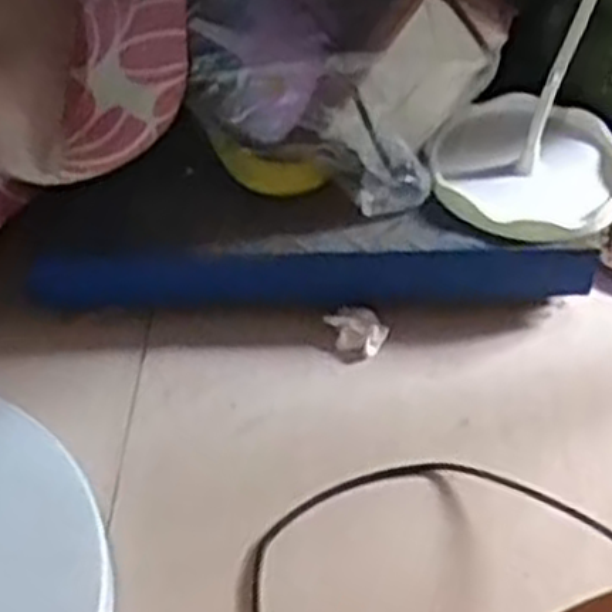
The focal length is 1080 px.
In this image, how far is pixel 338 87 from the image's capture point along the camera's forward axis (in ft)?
2.374

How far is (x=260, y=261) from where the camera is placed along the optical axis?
765mm

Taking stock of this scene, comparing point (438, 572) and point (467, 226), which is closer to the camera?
point (438, 572)

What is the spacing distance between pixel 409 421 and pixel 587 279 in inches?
6.93

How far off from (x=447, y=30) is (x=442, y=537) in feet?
1.096

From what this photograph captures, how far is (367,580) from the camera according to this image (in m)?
0.665

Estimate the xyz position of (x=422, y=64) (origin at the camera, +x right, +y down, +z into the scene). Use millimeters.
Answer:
(79, -163, 728)

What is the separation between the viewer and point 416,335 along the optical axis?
0.818 meters

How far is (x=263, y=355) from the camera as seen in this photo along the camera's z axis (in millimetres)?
794

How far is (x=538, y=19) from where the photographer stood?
0.863 m

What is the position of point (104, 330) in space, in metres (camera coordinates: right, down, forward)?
(-0.145, 0.017, 0.786)

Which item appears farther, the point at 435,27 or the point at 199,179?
the point at 199,179

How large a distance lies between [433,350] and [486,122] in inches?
7.65

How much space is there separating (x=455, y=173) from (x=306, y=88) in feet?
0.483

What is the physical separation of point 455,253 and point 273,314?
0.141 m

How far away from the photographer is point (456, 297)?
806mm

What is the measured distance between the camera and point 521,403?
2.486 feet

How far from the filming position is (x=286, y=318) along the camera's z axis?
803 mm

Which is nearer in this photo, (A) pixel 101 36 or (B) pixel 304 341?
(A) pixel 101 36

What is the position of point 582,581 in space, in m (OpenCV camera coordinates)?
(0.165, 0.164, 0.641)

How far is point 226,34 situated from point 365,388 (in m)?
0.265
